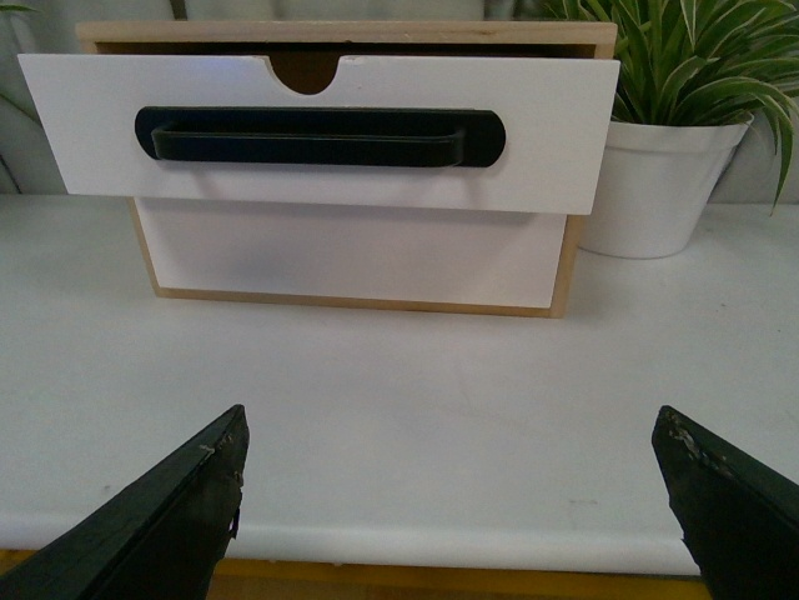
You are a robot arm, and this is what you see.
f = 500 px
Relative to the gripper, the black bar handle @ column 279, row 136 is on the left.
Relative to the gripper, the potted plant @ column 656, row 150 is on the right.
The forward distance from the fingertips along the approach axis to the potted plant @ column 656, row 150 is 0.359 m.
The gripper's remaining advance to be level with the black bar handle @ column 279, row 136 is 0.205 m.
